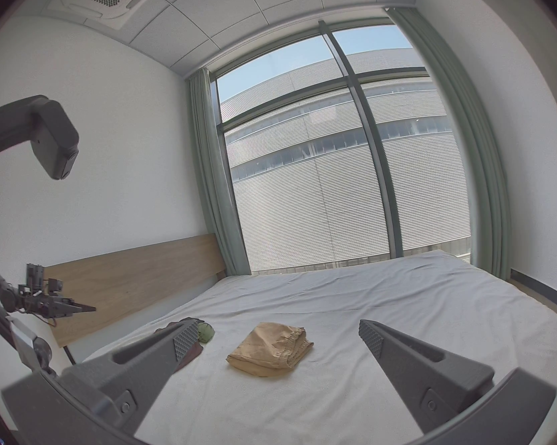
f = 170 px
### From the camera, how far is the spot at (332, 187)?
approximately 1.49 m

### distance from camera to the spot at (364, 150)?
approximately 1.40 m

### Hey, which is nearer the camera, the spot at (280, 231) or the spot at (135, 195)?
the spot at (135, 195)

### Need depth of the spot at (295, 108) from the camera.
approximately 1.57 m

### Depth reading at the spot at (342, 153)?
approximately 1.46 m

